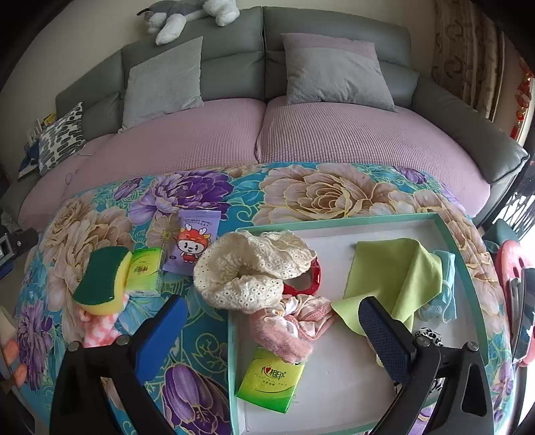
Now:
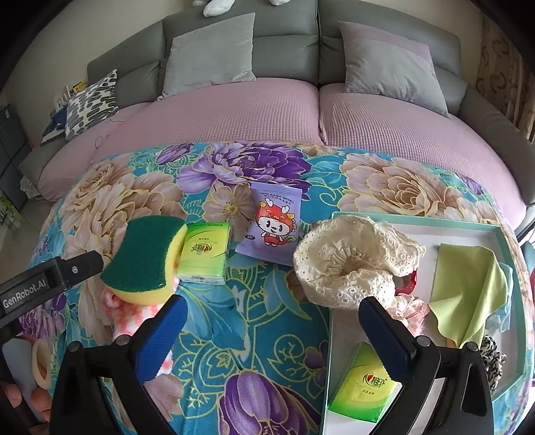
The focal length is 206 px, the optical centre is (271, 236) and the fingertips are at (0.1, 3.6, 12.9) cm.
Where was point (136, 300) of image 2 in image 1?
[99, 312]
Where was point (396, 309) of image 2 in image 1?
[276, 308]
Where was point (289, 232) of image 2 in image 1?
[203, 250]
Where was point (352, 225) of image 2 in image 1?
[238, 239]
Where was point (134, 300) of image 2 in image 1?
[97, 312]
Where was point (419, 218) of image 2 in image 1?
[332, 220]
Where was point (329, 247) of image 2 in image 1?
[221, 260]
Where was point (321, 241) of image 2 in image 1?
[216, 255]
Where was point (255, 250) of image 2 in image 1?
[178, 267]
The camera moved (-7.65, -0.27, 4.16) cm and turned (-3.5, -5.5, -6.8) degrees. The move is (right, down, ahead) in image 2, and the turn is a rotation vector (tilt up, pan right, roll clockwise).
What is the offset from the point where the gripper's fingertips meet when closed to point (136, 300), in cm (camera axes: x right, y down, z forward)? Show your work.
Match in image 1: (99, 312)
Lens distortion: too large to triangulate
Estimated depth ≈ 14.9 cm
Right of the camera ≈ -12.0 cm
Down from the camera ≈ 5.8 cm
From the fingertips = (right, down, depth) − fingertips = (-12.0, 5.8, 14.9) − (0.1, 3.6, 12.9) = (-12.1, 2.2, 2.0) cm
Between the fingers? no
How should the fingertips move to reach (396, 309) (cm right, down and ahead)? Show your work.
Match in image 1: (276, 308)
Lens distortion: too large to triangulate
Estimated depth ≈ 12.2 cm
Right of the camera ≈ 9.1 cm
Down from the camera ≈ 5.3 cm
From the fingertips = (right, down, depth) − fingertips = (9.1, 5.3, 12.2) − (0.1, 3.6, 12.9) = (9.0, 1.7, -0.7) cm
Between the fingers? no
